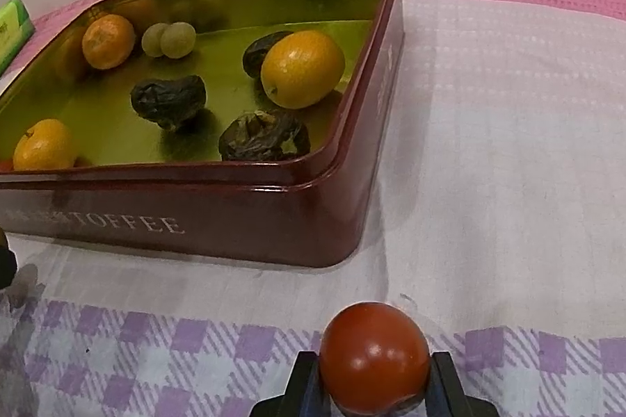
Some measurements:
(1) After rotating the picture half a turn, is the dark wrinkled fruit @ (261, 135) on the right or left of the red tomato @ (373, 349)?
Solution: right
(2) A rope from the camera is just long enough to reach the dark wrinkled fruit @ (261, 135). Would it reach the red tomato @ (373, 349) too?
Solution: yes
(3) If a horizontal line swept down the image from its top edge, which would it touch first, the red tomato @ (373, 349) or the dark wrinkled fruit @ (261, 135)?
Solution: the dark wrinkled fruit
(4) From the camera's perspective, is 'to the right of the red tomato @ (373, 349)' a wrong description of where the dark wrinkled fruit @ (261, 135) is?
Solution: yes
